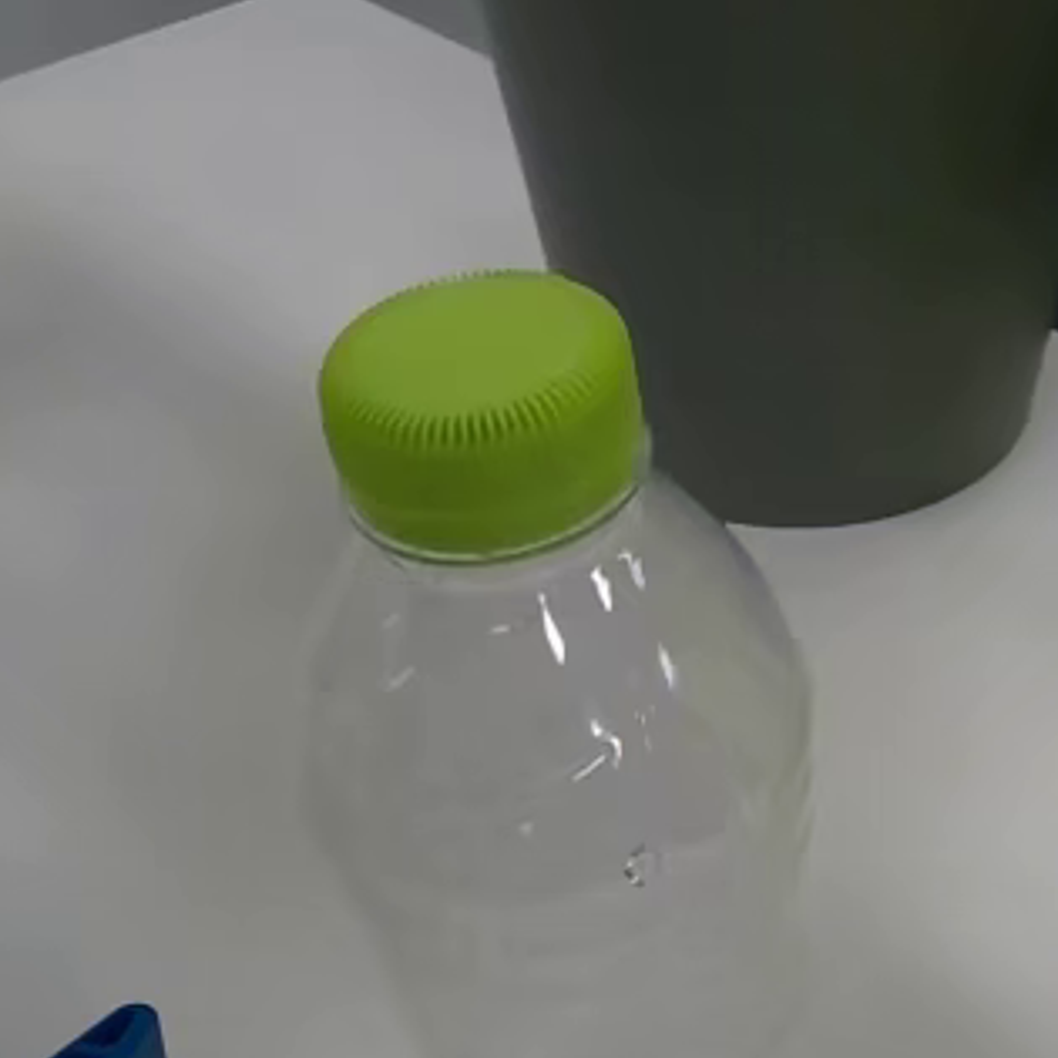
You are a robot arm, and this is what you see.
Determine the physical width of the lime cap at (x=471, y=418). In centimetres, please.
Around 3 cm
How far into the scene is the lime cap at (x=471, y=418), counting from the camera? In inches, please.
Around 5 in
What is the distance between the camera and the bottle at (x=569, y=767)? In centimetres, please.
Around 14 cm
